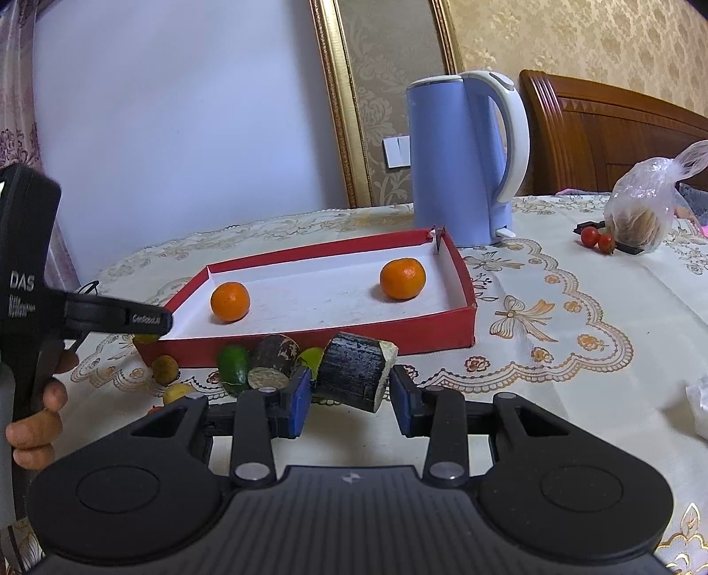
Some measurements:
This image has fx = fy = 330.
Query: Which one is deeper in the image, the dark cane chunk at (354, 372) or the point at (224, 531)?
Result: the dark cane chunk at (354, 372)
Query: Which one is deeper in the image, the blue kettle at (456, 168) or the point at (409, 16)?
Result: the point at (409, 16)
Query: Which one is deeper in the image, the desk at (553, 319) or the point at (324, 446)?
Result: the desk at (553, 319)
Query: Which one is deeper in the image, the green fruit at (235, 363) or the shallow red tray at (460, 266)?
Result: the shallow red tray
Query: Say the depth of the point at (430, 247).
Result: 39.3 centimetres
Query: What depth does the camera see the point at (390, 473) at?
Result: 5.6 centimetres
